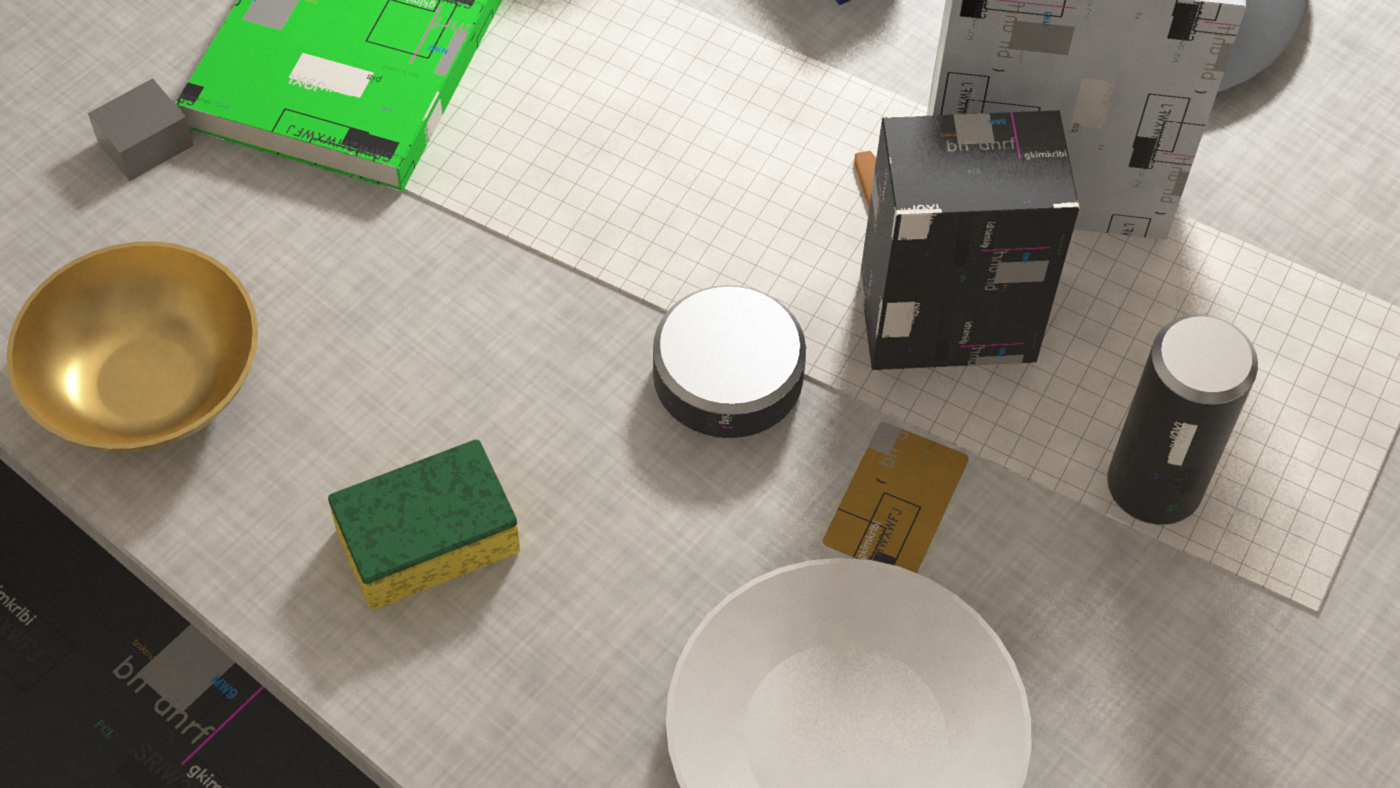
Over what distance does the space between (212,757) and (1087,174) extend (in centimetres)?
97.9

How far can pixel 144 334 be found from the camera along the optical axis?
1.228m

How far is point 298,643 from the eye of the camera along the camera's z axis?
113.2 cm

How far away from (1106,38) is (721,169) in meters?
0.264

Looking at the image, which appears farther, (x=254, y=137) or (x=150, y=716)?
(x=150, y=716)

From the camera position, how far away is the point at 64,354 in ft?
3.969

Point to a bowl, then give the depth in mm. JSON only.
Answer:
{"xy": [132, 346], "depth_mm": 1224}

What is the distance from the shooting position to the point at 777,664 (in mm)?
1126

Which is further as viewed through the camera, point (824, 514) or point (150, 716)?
point (150, 716)

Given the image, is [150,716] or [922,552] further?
[150,716]

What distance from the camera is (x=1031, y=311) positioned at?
1.185 meters

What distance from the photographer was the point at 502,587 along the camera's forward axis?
115.2 cm

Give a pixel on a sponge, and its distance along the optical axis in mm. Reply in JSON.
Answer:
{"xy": [425, 523], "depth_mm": 1130}

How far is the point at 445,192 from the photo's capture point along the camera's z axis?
1288 mm

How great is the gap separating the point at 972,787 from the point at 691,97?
0.474 metres

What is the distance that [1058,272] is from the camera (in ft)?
3.788

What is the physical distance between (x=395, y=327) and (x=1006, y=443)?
1.160 feet

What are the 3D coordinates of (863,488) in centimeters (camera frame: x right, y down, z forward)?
(9.0, 5.2, 118.7)

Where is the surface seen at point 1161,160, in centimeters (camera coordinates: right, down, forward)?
(26.0, -13.2, 121.7)
